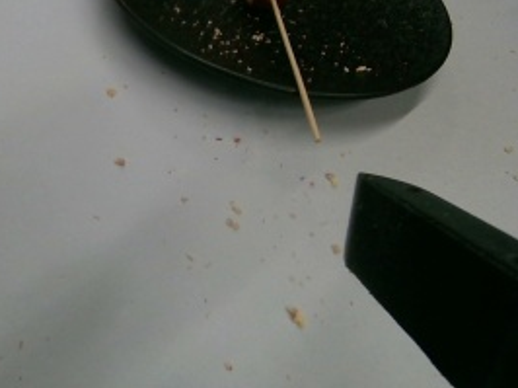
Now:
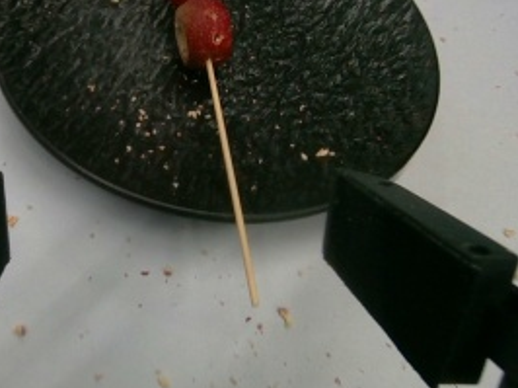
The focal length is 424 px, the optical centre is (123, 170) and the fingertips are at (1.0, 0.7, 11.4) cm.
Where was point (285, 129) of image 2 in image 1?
[329, 55]
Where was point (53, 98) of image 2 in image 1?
[151, 8]
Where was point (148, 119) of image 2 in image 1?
[222, 35]
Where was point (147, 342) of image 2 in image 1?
[222, 182]
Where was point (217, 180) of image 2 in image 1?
[280, 73]
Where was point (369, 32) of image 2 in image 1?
[394, 2]
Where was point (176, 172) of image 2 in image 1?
[248, 65]
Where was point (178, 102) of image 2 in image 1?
[243, 30]
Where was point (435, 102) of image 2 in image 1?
[448, 46]
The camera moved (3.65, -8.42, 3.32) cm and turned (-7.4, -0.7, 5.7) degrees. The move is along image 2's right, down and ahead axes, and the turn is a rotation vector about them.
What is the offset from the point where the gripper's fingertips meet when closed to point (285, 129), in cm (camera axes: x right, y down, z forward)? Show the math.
Same point in image 1: (329, 55)
Lens distortion: small
With the camera's turn undone = (329, 55) rotated by (7.4, 0.7, -5.7) degrees = (330, -29)
Disparity in y = -29 - 129 = -158 px
Pixels from centre = -29 - 170 = -199 px
Depth = (focal length · move down - pixels from centre · move ahead) / disparity = (424 · (-8.42) - (-199) · 3.32) / (-158) = (-3570.08 - (-660.68)) / (-158) = -2909.4 / (-158) = 18.4 cm
Right of the camera = (x - centre x) · depth / focal length = (285 - 123) · 18.4 / 424 = 7.0 cm
Down from the camera = (y - centre y) · depth / focal length = (129 - 170) · 18.4 / 424 = -1.8 cm
From the fingertips = (right, down, depth) - fingertips = (7.0, -1.8, 18.4) - (1.0, 0.7, 11.4) = (6.0, -2.5, 7.0) cm
If I closed now, would that point be between the fingertips? no
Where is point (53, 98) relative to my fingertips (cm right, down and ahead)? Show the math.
Same point in image 1: (151, 8)
Lens distortion: small
With the camera's turn undone = (151, 8) rotated by (7.4, 0.7, -5.7) degrees = (138, -61)
Disparity in y = -61 - 98 = -159 px
Pixels from centre = -61 - 170 = -231 px
Depth = (focal length · move down - pixels from centre · move ahead) / disparity = (424 · (-8.42) - (-231) · 3.32) / (-159) = (-3570.08 - (-766.92)) / (-159) = -2803.16 / (-159) = 17.6 cm
Right of the camera = (x - centre x) · depth / focal length = (53 - 123) · 17.6 / 424 = -2.9 cm
Down from the camera = (y - centre y) · depth / focal length = (98 - 170) · 17.6 / 424 = -3.0 cm
From the fingertips = (right, down, depth) - fingertips = (-2.9, -3.0, 17.6) - (1.0, 0.7, 11.4) = (-3.9, -3.7, 6.2) cm
If I closed now, would that point be between the fingertips? no
